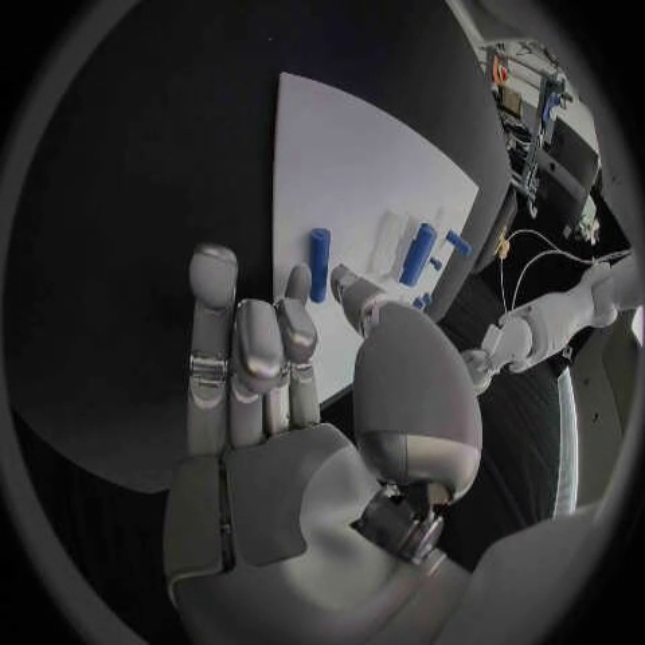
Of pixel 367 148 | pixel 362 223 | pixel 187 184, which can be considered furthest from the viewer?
pixel 362 223

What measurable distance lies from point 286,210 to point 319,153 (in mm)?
35

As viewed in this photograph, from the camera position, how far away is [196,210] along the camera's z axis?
0.266 feet

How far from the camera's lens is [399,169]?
0.128m

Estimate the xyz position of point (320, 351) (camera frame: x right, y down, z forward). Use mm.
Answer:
(5, 30, 230)

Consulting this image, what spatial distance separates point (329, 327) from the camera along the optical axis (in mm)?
209

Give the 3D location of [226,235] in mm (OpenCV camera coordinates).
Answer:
(-56, -43, 99)

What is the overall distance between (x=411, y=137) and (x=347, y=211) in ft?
0.278

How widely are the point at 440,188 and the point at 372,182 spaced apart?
122mm

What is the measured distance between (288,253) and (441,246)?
26.8cm

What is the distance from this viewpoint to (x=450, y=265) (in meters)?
0.360

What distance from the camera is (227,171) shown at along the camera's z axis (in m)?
0.078

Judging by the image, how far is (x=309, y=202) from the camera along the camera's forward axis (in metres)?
0.110

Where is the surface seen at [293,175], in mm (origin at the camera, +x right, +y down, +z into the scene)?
(-14, -70, 94)

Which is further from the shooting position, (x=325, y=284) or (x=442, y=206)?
(x=442, y=206)

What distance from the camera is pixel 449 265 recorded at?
13.86 inches

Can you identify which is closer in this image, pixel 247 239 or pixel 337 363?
pixel 247 239

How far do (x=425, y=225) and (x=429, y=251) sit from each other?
0.080ft

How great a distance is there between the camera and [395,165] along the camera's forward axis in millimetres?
124

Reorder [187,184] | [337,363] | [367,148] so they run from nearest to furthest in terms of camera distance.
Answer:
[187,184] → [367,148] → [337,363]

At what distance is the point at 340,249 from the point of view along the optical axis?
0.150 m

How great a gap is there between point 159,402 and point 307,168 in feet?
0.703

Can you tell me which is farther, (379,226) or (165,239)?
(379,226)
